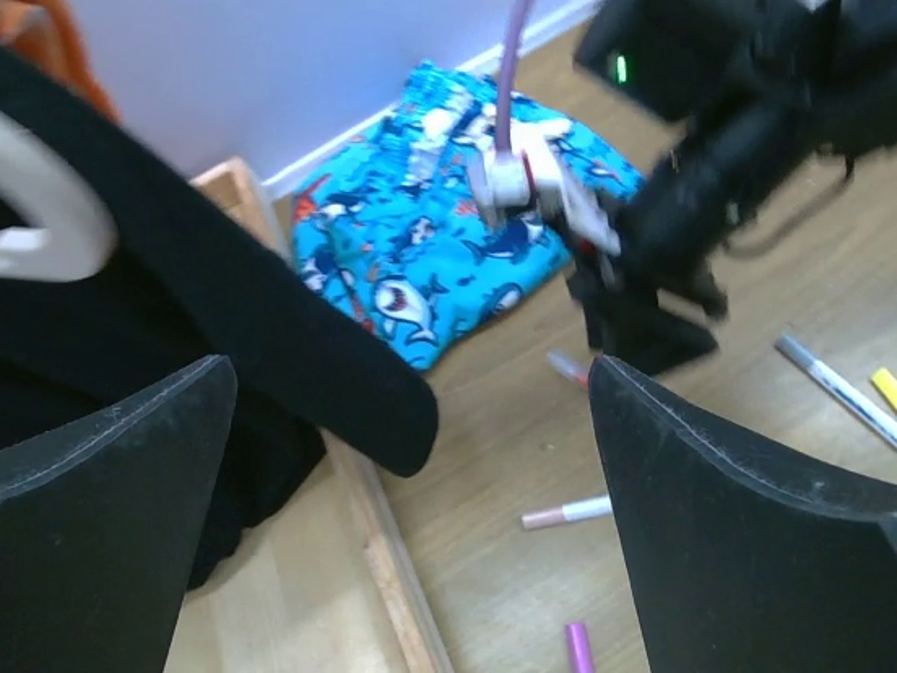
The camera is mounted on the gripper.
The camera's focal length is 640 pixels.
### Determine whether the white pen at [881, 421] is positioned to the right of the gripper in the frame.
yes

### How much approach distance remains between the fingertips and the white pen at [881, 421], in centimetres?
12.5 centimetres

